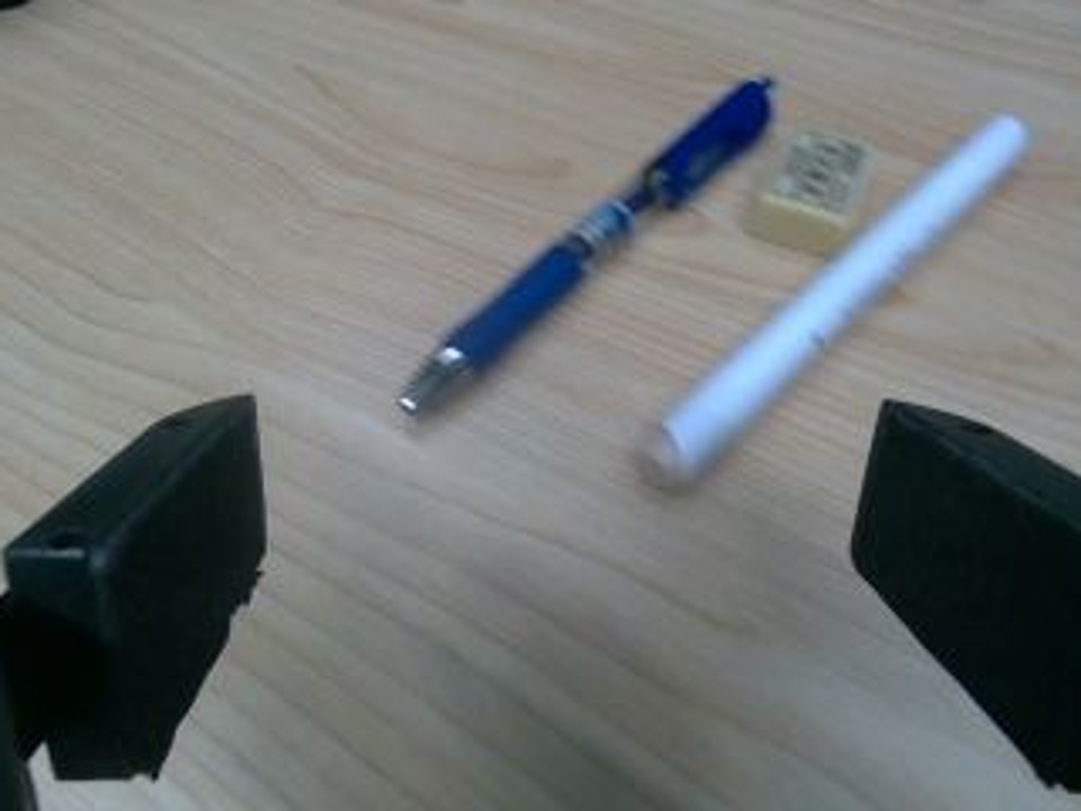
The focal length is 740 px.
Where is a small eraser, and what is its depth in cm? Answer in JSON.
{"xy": [815, 177], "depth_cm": 18.0}
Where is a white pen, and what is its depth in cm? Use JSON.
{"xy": [721, 407], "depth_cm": 14.7}
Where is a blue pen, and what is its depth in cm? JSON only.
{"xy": [727, 130], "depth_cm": 19.7}
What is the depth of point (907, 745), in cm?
12.2
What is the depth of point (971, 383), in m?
0.161
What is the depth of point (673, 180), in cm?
18.8
